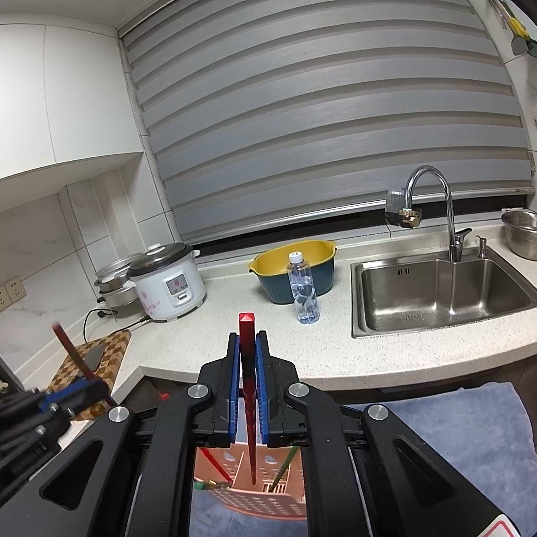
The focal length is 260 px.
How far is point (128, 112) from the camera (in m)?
0.89
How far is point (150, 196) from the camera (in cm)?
109.0
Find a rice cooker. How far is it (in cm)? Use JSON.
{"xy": [165, 276], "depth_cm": 78.9}
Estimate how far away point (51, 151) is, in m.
0.58
